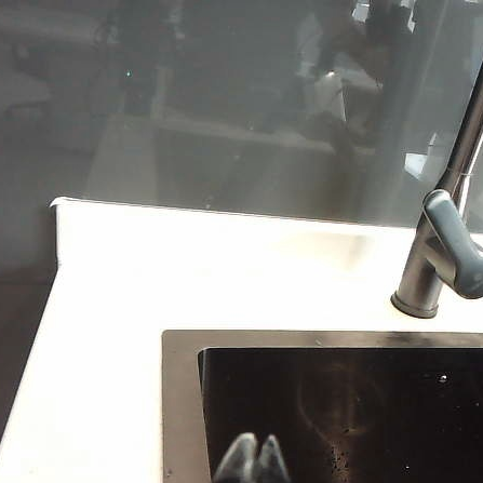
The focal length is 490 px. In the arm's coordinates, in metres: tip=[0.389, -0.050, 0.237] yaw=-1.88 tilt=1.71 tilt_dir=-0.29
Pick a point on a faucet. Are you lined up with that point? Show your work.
Faucet: at (444, 254)
Where the gripper would land if lowered vertically: below the image
Gap right in the image ~ 0.133 m
Gap up in the image ~ 0.312 m
Image right, in the arm's axes = (cos(yaw), sin(yaw)) = (cos(-1.88), sin(-1.88)) = (-0.304, -0.953)
Image up, in the arm's axes = (-sin(yaw), cos(yaw)) = (0.953, -0.304)
Move = gap right * image right + gap up * image up = 0.133 * (-0.304, -0.953) + 0.312 * (0.953, -0.304) = (0.257, -0.222) m
Target = tip + move = (0.389, -0.050) + (0.257, -0.222) = (0.646, -0.272) m
Distance to move = sqrt(0.257**2 + (-0.222)**2) = 0.340 m
Lined up (within 0.02 m)? 0.340 >= 0.02, so no
